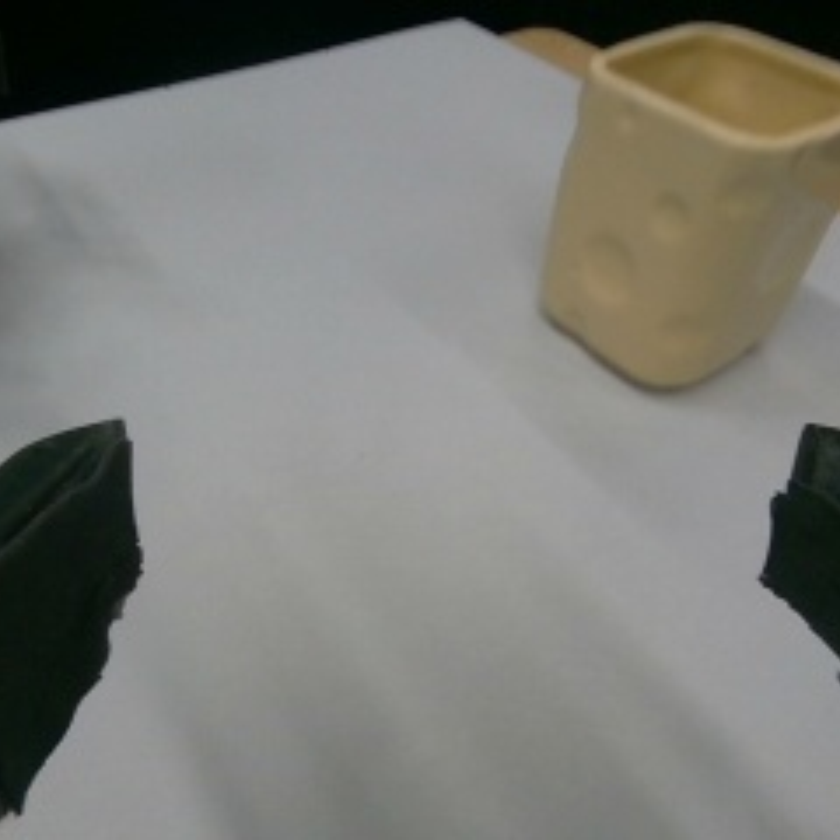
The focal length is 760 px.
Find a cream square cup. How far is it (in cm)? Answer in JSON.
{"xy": [680, 225], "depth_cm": 25.4}
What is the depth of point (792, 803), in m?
0.202
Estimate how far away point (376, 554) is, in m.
0.254
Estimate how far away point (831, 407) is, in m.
0.307
